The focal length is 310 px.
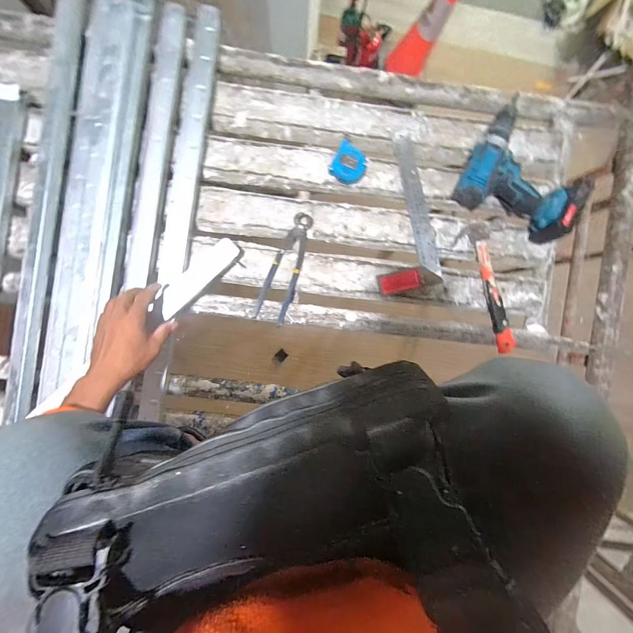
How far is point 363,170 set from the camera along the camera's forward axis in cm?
57.6

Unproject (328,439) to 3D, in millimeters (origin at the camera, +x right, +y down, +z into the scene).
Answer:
(7, 68, 170)

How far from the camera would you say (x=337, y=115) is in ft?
1.913

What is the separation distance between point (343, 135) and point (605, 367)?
703mm

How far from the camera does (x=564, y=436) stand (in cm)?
20.5

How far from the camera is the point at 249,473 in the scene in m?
0.167

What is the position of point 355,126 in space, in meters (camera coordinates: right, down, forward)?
(0.075, -0.363, 0.587)

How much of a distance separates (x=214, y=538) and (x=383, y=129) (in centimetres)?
66.6

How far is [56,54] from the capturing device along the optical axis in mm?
508

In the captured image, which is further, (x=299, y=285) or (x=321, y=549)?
(x=299, y=285)

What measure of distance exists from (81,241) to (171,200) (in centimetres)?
16.3

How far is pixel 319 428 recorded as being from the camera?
0.173 metres

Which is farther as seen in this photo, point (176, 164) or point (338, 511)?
point (176, 164)

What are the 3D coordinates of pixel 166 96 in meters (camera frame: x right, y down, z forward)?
(-0.266, -0.390, 0.543)

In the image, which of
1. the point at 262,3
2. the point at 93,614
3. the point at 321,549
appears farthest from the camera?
the point at 262,3

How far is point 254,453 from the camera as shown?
0.172 meters

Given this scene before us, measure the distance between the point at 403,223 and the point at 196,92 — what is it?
1.434 ft

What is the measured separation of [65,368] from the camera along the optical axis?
53.1 centimetres

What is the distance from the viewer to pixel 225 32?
4.761 ft

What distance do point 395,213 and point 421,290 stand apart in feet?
0.512

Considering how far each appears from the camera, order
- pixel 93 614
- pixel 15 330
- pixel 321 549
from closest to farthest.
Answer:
pixel 93 614 → pixel 321 549 → pixel 15 330

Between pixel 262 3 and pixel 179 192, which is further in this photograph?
pixel 262 3

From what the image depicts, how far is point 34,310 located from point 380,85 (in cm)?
75.5
